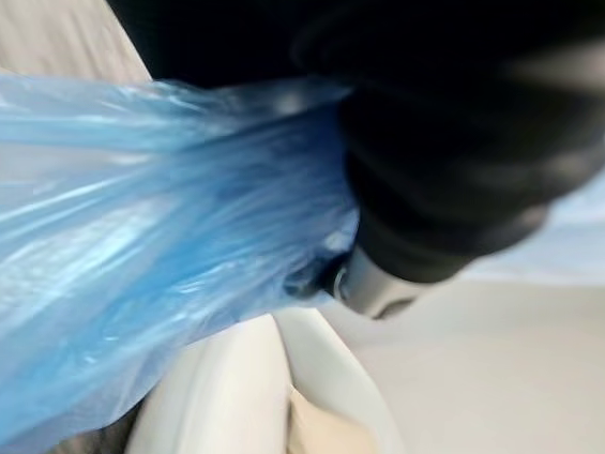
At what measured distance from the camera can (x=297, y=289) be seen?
5.21 inches

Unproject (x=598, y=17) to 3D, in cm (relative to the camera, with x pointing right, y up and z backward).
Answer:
(3.7, 2.6, -4.1)

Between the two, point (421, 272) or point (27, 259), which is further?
point (27, 259)

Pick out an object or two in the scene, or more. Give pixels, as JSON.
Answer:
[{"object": "blue film", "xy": [125, 242]}]

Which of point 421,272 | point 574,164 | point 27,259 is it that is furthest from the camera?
point 27,259

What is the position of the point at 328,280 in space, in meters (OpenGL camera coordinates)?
(0.010, -0.021, -0.129)

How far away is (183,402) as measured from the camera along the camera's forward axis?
2.222 feet

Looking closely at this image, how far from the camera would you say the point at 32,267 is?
0.368ft

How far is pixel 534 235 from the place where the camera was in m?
0.102

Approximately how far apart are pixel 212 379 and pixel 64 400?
0.647 m

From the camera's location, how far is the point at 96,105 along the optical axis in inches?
4.55

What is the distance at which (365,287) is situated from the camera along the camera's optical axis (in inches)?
4.18

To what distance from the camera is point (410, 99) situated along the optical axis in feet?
0.190

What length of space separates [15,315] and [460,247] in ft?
0.452

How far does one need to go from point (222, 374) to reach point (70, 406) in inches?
25.47

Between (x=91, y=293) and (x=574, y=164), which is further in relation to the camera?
(x=91, y=293)

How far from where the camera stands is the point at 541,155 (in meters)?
0.052

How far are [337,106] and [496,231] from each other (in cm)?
5.7
